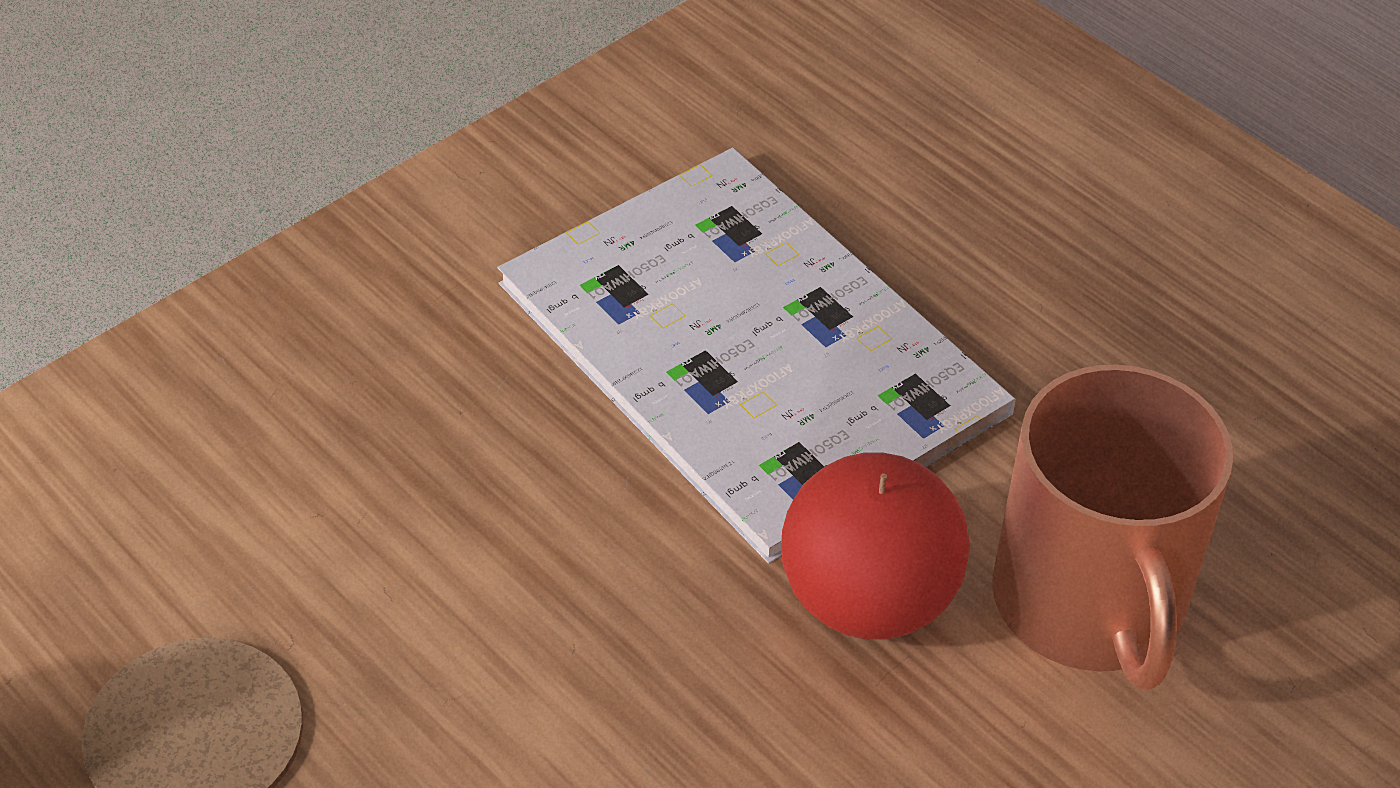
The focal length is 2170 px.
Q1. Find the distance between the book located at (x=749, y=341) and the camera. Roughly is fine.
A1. Maybe 102 cm.

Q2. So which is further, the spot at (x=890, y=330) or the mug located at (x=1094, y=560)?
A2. That's the spot at (x=890, y=330).

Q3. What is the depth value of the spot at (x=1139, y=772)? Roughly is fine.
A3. The camera is 88 cm from the spot at (x=1139, y=772).

